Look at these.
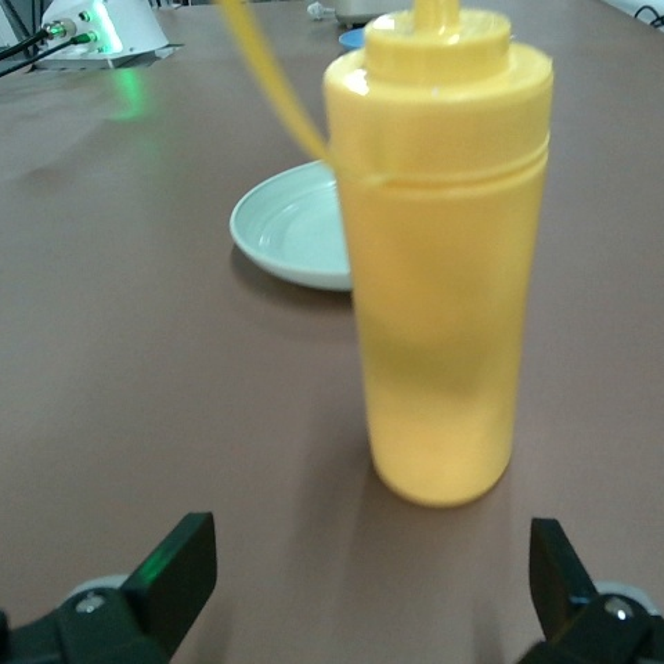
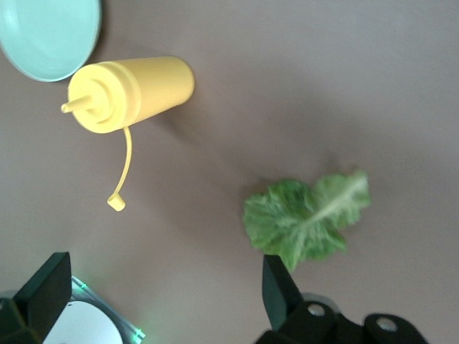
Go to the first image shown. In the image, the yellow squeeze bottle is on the right.
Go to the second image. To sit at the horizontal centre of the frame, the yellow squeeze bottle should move right.
